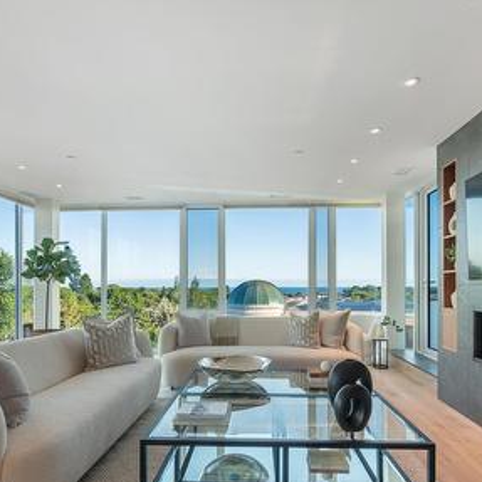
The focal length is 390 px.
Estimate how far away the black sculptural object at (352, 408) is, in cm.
199.6
